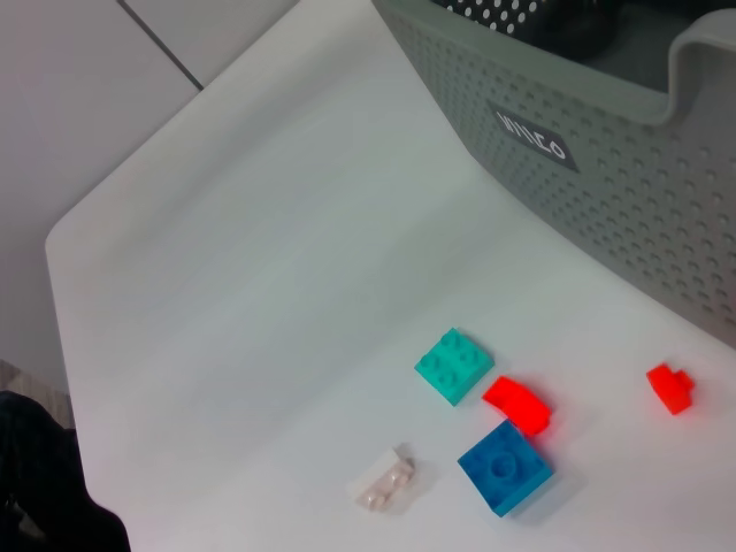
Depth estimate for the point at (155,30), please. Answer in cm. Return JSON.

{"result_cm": 70.0}

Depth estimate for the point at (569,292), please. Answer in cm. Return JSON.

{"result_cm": 36.6}

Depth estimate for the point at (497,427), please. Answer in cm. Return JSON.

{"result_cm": 33.4}

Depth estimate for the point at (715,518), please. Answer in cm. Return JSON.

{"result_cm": 27.5}

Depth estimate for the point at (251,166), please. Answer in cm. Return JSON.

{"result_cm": 60.8}

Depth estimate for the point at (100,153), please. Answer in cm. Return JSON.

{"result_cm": 73.9}

